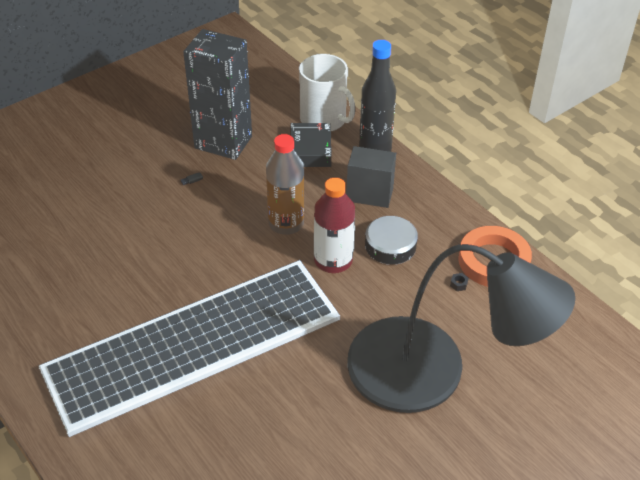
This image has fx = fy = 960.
Along the camera's viewing axis, the box at pixel column 371, row 176 is 1.61 metres out.
Of pixel column 357, row 353 and the bottle at pixel column 378, row 101, the shallower in depth is pixel column 357, row 353.
Out of pixel column 456, row 369 and pixel column 381, row 116, closest to the camera is pixel column 456, row 369.
As the crow flies, the box at pixel column 371, row 176 to the bottle at pixel column 378, row 101 is 0.13 metres.
The depth of pixel column 370, row 246 is 1.56 metres.
The actual distance between pixel column 156, row 341 and pixel column 357, row 353 is close to 0.30 metres.
From where the picture was taken, pixel column 73, row 352 is about 1.42 metres away.
From where the picture was taken, pixel column 156, row 341 is about 1.44 metres away.
